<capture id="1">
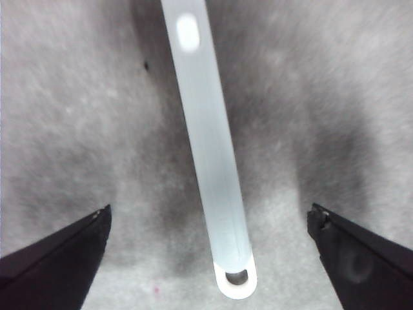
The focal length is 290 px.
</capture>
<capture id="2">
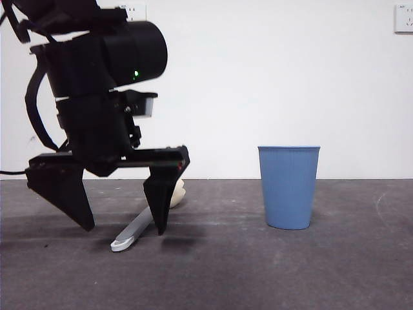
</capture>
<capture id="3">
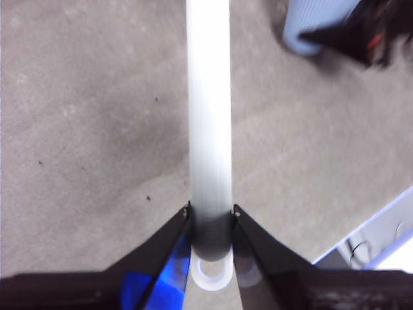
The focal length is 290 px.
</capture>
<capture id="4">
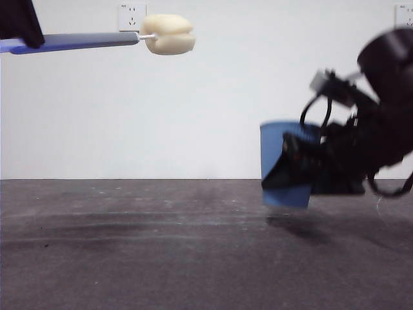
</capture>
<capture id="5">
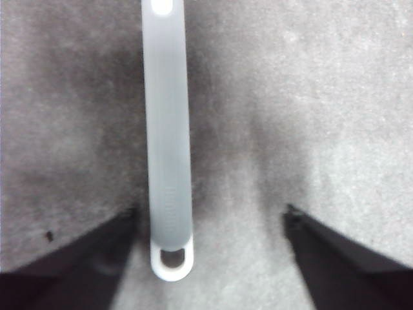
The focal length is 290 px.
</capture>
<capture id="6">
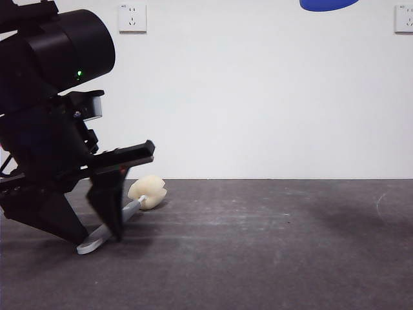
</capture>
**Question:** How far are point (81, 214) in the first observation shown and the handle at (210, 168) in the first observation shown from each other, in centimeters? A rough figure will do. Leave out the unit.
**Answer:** 7

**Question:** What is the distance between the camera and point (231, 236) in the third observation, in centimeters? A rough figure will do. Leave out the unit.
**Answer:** 12

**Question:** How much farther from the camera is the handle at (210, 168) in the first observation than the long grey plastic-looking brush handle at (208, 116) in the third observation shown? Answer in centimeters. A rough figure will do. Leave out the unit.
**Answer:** 3

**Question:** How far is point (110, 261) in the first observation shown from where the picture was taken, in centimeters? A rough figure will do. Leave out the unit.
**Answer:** 14

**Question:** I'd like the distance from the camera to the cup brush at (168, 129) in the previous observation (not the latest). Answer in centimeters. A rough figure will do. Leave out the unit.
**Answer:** 13

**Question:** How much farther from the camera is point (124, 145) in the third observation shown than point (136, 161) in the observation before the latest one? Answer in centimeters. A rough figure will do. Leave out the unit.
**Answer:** 20

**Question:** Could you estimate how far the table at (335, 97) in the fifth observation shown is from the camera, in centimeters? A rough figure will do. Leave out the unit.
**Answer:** 17

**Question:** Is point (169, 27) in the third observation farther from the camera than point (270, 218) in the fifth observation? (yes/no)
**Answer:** yes

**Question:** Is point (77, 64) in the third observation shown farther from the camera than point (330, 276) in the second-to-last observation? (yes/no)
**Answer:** yes

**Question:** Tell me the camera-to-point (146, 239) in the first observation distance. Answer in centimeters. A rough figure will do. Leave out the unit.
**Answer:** 14

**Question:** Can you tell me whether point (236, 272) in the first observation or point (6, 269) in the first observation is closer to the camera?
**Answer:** point (6, 269) in the first observation

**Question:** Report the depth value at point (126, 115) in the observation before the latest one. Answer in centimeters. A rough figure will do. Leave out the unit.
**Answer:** 14

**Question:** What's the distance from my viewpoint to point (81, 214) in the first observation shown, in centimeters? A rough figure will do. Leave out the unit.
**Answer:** 14

